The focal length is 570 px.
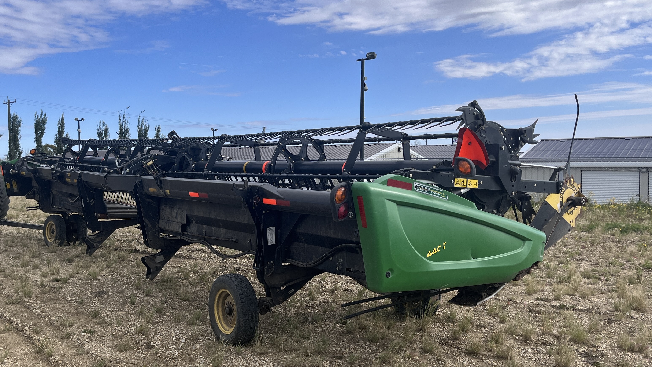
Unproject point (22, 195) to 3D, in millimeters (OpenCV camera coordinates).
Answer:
(-5864, 230, 10667)

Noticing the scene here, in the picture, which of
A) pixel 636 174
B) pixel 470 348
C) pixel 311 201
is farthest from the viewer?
pixel 636 174

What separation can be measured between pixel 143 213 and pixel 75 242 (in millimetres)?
4091

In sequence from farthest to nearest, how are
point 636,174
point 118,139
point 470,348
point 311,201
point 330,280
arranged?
point 636,174, point 118,139, point 330,280, point 470,348, point 311,201

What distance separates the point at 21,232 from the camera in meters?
11.9

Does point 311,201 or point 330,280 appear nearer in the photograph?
point 311,201

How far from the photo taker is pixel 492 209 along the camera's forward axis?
5.33 metres

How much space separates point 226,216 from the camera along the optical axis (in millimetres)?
5580

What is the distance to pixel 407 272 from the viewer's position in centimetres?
375

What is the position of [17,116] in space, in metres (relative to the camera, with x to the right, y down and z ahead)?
(-23.90, -5.19, 42.67)

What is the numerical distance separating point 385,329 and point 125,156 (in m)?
5.41

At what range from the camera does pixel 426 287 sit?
3945 mm

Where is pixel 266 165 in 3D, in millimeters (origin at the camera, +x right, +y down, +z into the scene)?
(-757, -233, 7202)

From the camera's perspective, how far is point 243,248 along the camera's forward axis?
17.9ft

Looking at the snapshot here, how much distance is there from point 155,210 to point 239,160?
101 inches

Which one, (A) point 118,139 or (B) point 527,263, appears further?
(A) point 118,139

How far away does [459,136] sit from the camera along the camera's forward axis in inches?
205

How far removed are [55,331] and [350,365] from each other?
291 cm

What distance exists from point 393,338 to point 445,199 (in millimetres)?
1811

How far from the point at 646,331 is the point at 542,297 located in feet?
5.35

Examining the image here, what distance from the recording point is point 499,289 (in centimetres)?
480

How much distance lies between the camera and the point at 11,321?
556cm

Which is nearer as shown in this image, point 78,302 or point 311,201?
point 311,201
